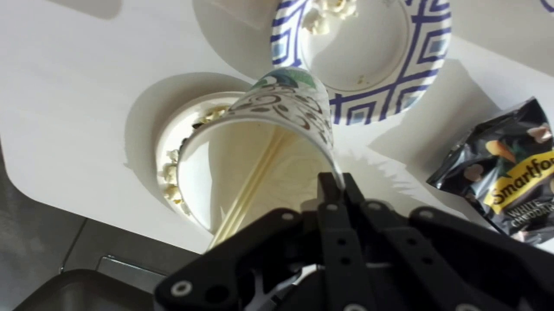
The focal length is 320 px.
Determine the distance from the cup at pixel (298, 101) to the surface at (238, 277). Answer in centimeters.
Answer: 10.9 centimeters.
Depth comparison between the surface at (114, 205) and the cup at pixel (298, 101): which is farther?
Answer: The surface at (114, 205).
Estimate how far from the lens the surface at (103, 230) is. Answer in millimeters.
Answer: 1650 millimeters.
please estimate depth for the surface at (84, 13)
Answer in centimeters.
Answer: 32.8 centimeters.
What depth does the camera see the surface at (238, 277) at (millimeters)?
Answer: 94 millimeters.
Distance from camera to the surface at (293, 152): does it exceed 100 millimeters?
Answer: Yep.
